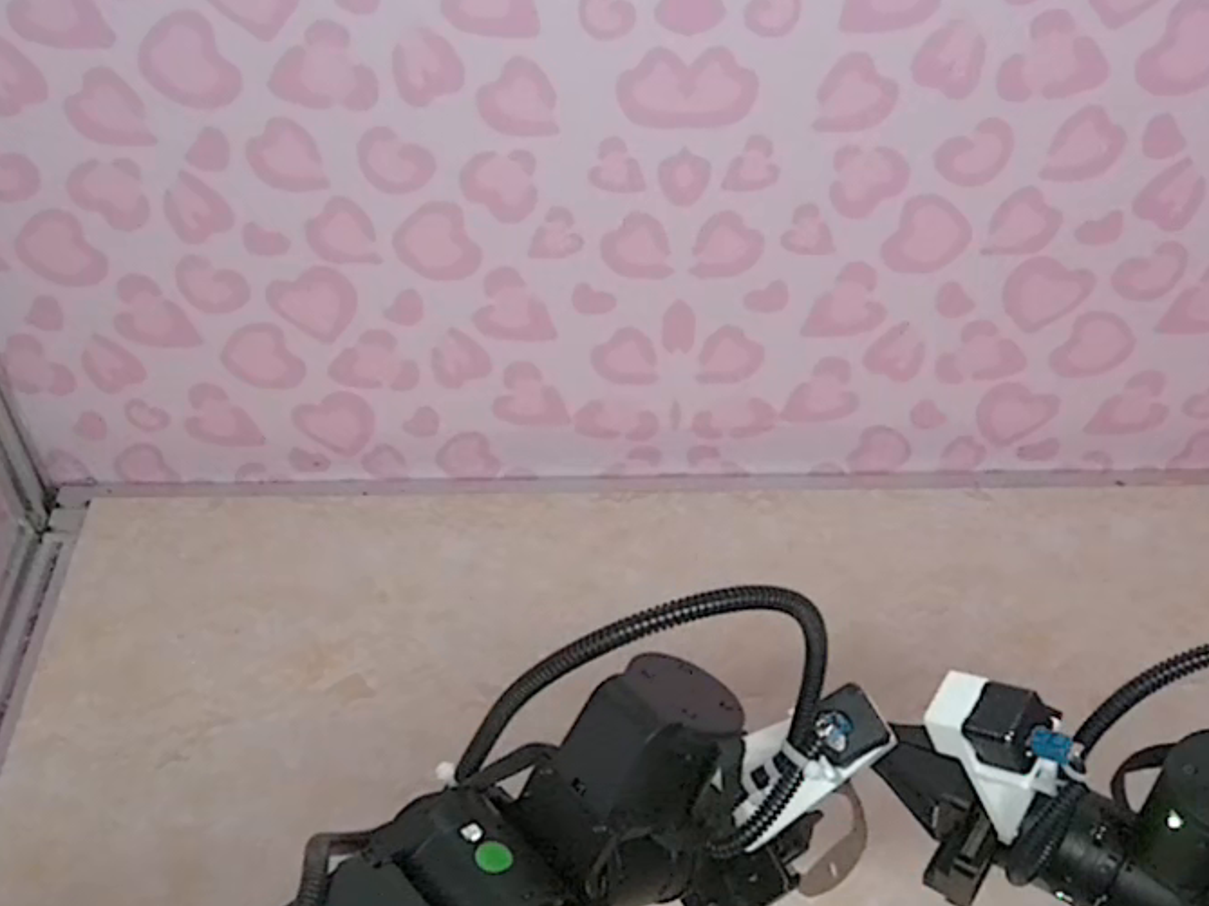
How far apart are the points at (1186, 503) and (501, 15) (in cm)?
72.6
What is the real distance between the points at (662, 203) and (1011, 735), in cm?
59.5
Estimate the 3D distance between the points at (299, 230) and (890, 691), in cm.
59.4
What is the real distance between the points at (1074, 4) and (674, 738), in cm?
66.6
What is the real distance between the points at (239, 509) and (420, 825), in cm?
73.5
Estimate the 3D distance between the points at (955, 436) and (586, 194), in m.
0.415
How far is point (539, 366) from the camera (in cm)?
116.2
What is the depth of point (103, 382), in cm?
116.8
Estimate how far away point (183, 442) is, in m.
1.221
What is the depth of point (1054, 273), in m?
1.096
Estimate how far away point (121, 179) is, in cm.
102.2
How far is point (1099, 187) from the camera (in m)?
1.030
